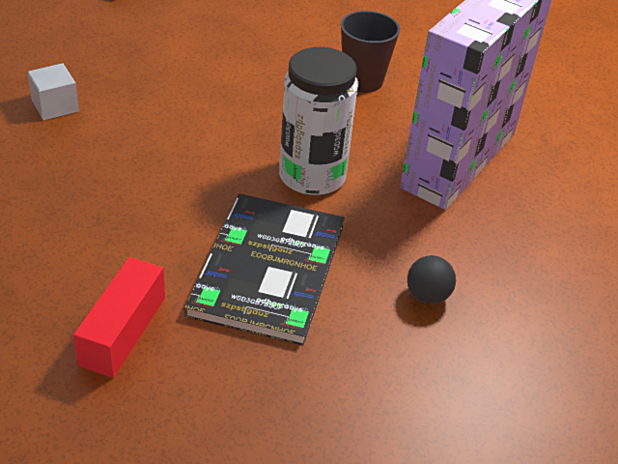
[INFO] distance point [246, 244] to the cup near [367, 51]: 0.323 meters
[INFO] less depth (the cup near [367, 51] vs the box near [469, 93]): The box
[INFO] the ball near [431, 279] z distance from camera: 0.904 meters
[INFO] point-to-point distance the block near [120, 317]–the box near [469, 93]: 0.404 meters
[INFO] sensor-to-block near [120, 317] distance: 0.838 meters
